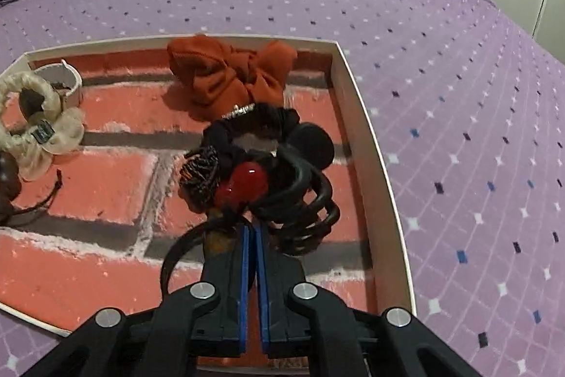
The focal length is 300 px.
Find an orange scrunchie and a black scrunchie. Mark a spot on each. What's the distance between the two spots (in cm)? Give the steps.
Orange scrunchie: at (227, 76), depth ~ 20.4 cm
Black scrunchie: at (263, 121), depth ~ 18.9 cm
Offset in the image plane ~ 4.1 cm
Depth offset = 20.4 - 18.9 = 1.5 cm
Total distance = sqrt(offset in the image plane**2 + depth offset**2) = sqrt(4.1**2 + 1.5**2) = 4.4 cm
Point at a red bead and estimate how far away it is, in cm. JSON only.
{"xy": [243, 179], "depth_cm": 13.3}
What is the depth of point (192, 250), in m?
0.14
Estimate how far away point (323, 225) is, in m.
0.13
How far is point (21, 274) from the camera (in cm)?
12.6
